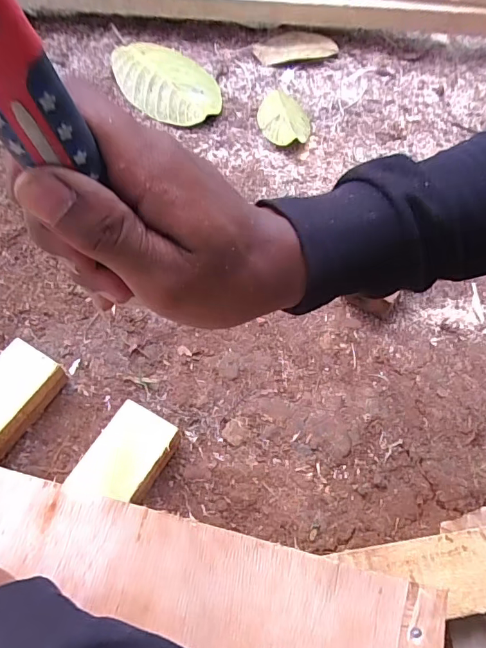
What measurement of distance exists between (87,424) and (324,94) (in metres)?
0.590

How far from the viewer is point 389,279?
0.251 metres

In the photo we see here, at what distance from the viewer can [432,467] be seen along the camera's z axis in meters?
0.433

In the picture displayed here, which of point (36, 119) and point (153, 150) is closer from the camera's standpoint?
point (36, 119)

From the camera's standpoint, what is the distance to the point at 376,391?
0.470 meters

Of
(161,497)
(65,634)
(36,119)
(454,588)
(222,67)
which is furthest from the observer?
(222,67)

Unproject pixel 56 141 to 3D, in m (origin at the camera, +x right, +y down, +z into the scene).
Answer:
(-0.058, -0.057, 0.143)

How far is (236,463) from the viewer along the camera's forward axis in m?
0.432

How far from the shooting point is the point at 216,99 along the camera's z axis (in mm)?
694

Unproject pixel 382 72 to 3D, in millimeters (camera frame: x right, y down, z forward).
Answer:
(223, -403, 737)

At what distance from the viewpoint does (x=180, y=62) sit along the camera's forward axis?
0.732m

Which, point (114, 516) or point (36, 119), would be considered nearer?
point (36, 119)

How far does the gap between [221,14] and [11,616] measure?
34.16 inches

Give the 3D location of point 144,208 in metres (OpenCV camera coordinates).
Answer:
(-0.036, -0.042, 0.166)

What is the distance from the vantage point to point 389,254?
237 mm

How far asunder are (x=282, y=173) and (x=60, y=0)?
0.512 meters

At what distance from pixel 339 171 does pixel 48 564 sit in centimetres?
56.2

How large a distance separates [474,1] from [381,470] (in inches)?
29.39

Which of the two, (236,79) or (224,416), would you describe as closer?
(224,416)

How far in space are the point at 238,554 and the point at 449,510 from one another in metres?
0.217

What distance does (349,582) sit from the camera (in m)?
0.300

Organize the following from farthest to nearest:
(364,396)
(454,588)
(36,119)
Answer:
(364,396)
(454,588)
(36,119)

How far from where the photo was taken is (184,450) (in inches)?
17.29
